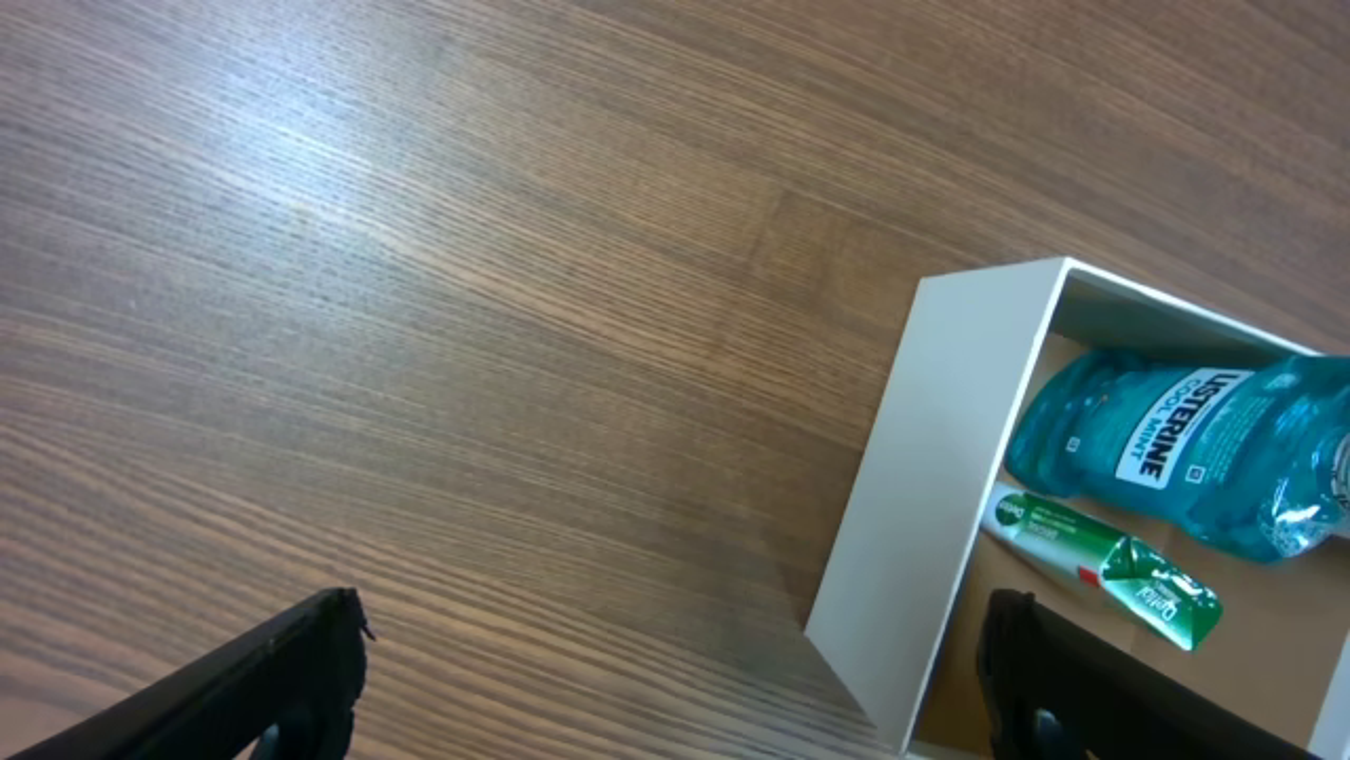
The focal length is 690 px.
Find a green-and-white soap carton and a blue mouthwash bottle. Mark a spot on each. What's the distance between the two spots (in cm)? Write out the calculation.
Green-and-white soap carton: at (1081, 547), depth: about 26.7 cm
Blue mouthwash bottle: at (1207, 446), depth: about 23.9 cm
Difference across the image: about 5.1 cm
Depth difference = 26.7 - 23.9 = 2.8 cm
Distance = sqrt(difference across the image^2 + depth difference^2) = sqrt(5.1^2 + 2.8^2) = 5.8 cm
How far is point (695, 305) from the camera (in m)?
0.321
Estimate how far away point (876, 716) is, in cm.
25.5
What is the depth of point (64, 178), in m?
0.280
